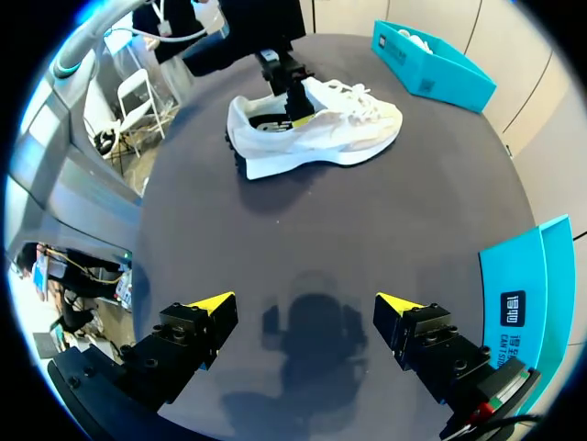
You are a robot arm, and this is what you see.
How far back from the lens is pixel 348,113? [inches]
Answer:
About 8.5 inches
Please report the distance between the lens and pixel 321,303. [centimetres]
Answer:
About 23.2 centimetres
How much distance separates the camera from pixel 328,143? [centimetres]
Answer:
About 24.8 centimetres
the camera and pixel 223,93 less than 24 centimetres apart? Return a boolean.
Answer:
False
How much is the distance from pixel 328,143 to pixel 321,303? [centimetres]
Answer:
About 21.3 centimetres
